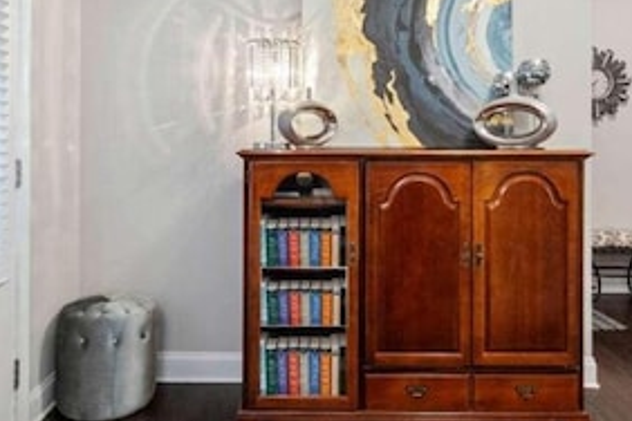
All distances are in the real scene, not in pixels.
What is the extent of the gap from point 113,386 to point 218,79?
1.56 meters

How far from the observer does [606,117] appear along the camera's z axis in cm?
490

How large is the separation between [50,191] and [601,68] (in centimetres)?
430

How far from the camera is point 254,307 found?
267cm

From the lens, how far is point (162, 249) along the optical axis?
3193mm

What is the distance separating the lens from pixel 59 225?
9.61ft

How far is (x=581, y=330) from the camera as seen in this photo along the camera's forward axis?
2697mm

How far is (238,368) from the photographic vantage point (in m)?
3.27

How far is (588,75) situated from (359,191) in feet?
4.65

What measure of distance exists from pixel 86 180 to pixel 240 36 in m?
1.11

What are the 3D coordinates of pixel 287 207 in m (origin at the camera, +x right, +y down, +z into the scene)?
(-0.13, -0.03, 2.73)

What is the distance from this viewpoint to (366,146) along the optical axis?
9.92 feet

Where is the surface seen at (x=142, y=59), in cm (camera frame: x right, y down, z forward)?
(-91, -81, 307)

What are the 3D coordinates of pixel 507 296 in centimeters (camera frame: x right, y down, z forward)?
(84, 36, 266)

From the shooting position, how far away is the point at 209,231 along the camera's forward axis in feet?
10.5

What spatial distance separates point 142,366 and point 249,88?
1448 mm

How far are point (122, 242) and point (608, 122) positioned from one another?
3961 millimetres

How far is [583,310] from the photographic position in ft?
9.40
